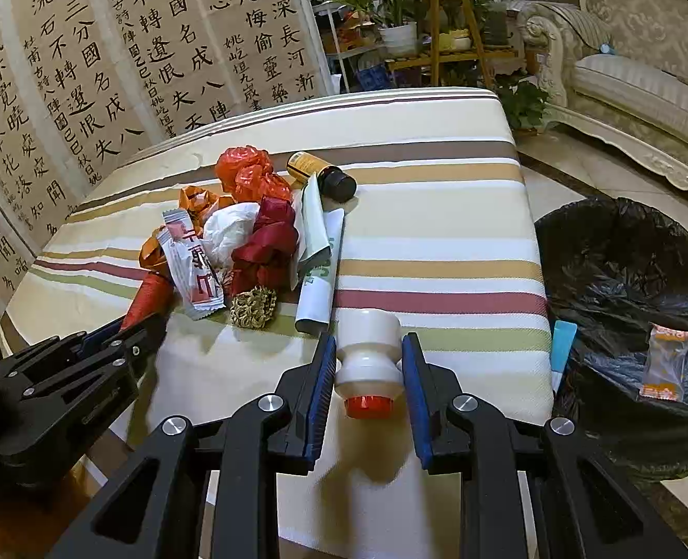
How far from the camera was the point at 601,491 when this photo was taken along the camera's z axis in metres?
0.041

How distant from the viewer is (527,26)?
3.205 ft

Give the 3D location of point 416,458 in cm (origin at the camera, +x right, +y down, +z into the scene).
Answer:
(2.6, 7.0, 10.8)

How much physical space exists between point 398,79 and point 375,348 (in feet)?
5.339

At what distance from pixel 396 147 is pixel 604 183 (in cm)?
131.9

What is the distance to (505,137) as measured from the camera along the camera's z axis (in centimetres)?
23.7

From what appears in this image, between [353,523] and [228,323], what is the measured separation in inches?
5.09

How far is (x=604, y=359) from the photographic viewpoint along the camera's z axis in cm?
21.9

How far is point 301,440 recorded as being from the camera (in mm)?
71

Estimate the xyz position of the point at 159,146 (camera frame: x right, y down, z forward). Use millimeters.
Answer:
(-391, -268, 546)

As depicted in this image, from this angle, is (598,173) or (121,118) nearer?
(121,118)

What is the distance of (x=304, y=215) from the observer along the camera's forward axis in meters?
0.195

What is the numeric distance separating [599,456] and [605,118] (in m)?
1.625

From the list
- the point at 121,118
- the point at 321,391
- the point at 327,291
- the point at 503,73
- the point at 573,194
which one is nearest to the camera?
the point at 321,391

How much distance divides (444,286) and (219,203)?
165 mm

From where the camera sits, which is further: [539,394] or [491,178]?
[491,178]

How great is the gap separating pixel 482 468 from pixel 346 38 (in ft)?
5.158

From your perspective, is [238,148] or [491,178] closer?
[491,178]

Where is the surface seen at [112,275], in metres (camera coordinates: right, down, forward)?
(-0.233, -0.001, 0.260)

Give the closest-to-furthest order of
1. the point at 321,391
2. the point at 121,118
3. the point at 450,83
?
1. the point at 321,391
2. the point at 121,118
3. the point at 450,83

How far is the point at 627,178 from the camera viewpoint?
3.155 feet

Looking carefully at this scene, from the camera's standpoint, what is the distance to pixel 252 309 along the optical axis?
169 millimetres

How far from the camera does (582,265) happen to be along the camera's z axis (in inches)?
11.04
